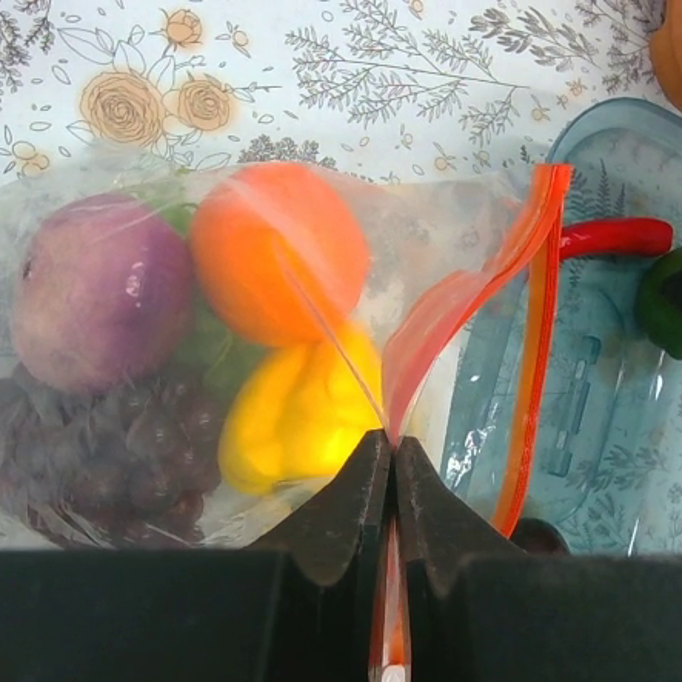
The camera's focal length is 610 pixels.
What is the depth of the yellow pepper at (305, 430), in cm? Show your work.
True span ≈ 5.8 cm
Endpoints: (277, 351), (322, 476)
Span in pixels = √((322 - 277)² + (476 - 351)²) = 133 px
Distance from the camera = focal length · true span / span in pixels = 610 · 5.8 / 133 = 26.6 cm
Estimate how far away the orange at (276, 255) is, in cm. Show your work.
True span ≈ 7.5 cm
Endpoints: (204, 292), (353, 217)
Span in pixels = √((353 - 204)² + (292 - 217)²) = 167 px
Distance from the camera = focal length · true span / span in pixels = 610 · 7.5 / 167 = 27.4 cm
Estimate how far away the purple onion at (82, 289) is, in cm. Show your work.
True span ≈ 6.9 cm
Endpoints: (22, 276), (190, 315)
Span in pixels = √((190 - 22)² + (315 - 276)²) = 172 px
Distance from the camera = focal length · true span / span in pixels = 610 · 6.9 / 172 = 24.5 cm
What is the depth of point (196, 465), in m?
0.270
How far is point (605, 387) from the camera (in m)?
0.458
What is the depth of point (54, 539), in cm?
27.2
